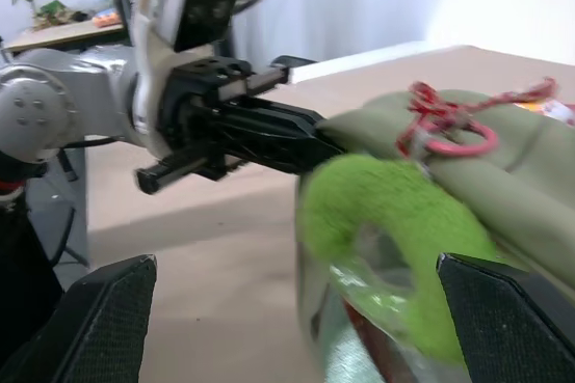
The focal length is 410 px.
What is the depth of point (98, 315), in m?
0.07
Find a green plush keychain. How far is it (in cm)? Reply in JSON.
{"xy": [359, 189], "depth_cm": 13.1}
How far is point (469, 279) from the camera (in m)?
0.09
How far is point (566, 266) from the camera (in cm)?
10.8
